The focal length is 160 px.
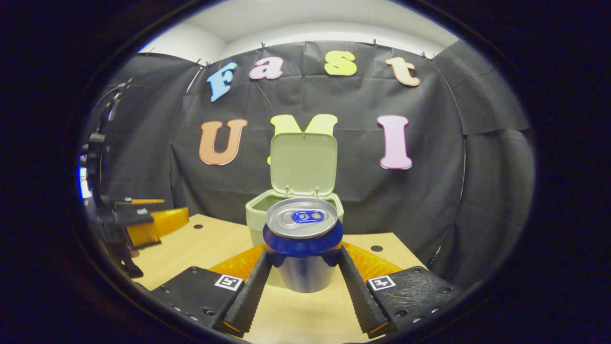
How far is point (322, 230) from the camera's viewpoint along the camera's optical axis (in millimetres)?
100

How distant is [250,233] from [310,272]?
0.23m

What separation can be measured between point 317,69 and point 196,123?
844 mm

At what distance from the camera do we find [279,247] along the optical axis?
0.314 ft

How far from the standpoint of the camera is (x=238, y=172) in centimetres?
75.4

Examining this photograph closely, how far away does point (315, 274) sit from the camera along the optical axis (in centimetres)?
10.2

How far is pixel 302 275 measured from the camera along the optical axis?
101 mm

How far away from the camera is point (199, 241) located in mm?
499

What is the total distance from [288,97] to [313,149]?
1.750ft

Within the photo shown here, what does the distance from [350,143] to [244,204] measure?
2.151 ft

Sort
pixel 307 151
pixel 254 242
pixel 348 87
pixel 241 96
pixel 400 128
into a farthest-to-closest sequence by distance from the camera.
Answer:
pixel 241 96, pixel 348 87, pixel 400 128, pixel 307 151, pixel 254 242

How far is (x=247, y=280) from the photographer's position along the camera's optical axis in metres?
0.07

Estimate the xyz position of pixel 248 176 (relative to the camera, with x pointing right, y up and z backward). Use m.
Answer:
(-0.307, 0.006, -0.757)

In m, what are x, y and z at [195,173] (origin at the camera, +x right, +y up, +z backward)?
(-0.679, 0.027, -0.747)

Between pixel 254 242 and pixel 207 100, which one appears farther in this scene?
pixel 207 100

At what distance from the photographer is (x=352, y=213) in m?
0.71

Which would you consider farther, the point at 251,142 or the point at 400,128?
the point at 251,142
